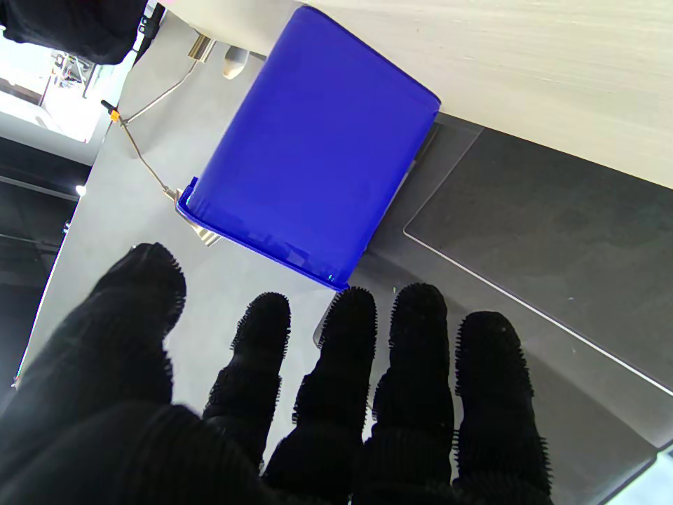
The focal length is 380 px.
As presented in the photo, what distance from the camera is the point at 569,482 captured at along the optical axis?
1.269ft

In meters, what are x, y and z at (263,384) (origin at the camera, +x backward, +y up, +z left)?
(-0.118, -0.042, 0.023)

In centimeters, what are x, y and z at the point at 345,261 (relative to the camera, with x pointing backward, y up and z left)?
(-46.3, -1.2, -0.9)

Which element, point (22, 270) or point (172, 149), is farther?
point (22, 270)

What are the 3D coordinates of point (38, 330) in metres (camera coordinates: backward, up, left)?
(-1.047, -0.233, 0.898)

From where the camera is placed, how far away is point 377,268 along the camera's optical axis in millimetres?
559

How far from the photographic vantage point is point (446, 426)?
0.108 m

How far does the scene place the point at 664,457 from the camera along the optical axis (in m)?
0.365

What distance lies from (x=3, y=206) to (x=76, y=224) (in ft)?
16.364

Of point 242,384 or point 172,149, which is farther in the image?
point 172,149

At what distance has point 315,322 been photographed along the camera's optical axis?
597 mm

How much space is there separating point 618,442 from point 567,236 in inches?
8.16

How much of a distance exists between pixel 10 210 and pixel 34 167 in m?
1.068

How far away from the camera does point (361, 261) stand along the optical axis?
1.887 ft

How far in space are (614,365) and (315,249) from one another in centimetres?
31.8

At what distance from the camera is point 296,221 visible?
0.429m

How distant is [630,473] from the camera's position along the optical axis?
371mm

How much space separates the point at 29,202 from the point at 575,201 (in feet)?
20.864

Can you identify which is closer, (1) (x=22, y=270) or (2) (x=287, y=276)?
(2) (x=287, y=276)

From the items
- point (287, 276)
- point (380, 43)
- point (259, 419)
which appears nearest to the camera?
point (259, 419)

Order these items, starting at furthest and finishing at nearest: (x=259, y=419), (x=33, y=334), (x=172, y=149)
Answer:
(x=33, y=334) > (x=172, y=149) > (x=259, y=419)

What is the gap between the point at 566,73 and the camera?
0.898ft

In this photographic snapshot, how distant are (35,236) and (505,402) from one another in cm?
584.1
